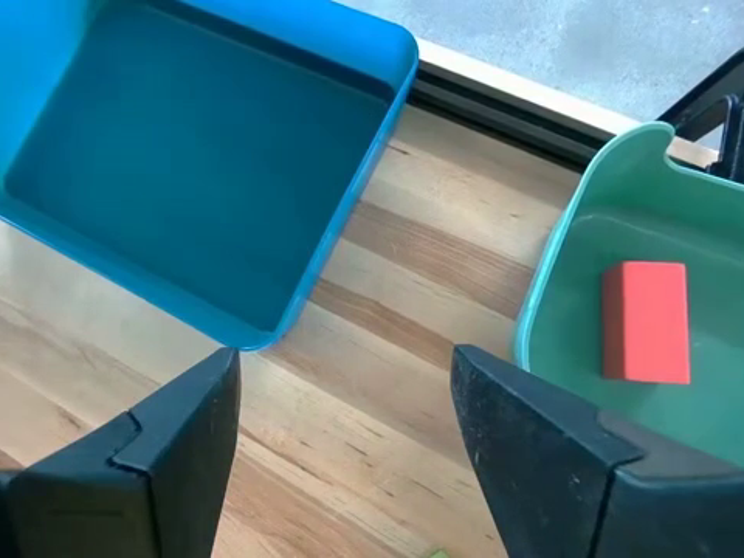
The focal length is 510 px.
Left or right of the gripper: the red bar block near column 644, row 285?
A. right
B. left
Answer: A. right
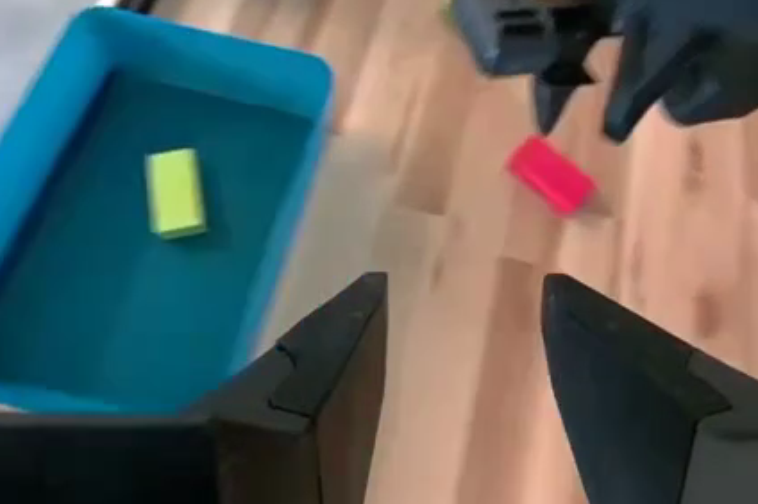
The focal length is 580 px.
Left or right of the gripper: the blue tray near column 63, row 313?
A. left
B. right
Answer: A. left
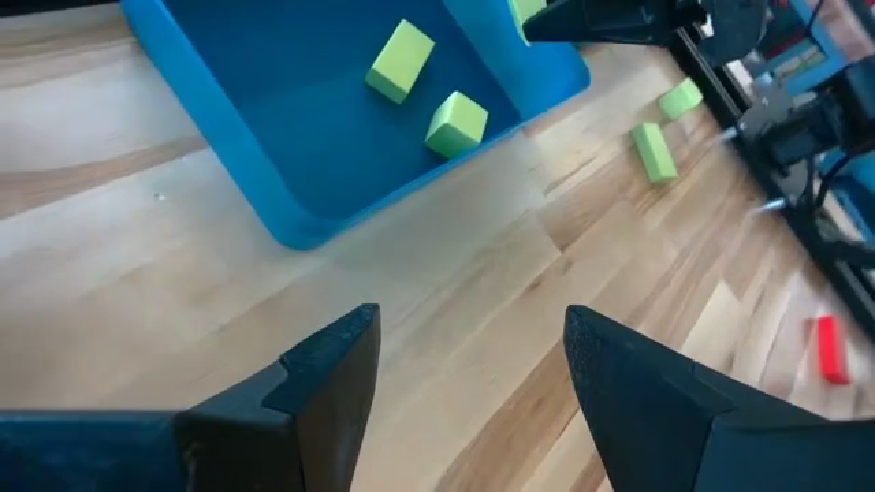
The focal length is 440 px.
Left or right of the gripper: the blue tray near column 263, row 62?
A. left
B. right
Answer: A. left
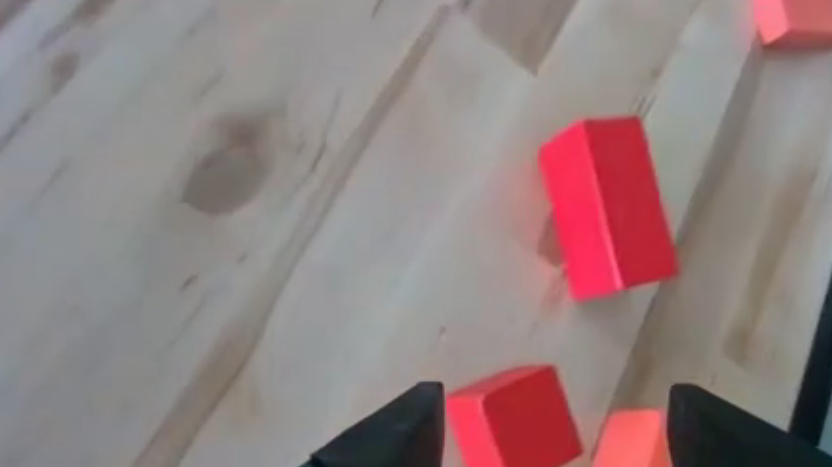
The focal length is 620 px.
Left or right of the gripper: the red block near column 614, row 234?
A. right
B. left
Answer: A. right
